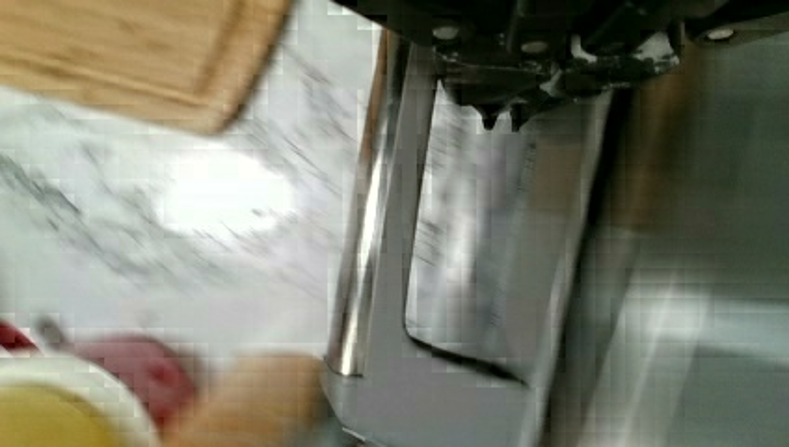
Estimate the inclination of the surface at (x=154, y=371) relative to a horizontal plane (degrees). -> Around 88 deg.
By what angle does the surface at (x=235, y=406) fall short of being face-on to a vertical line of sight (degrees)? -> Around 88 deg.
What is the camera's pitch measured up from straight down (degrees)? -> Around 4 deg.
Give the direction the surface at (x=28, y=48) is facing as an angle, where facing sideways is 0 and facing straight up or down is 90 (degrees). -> Around 88 deg.
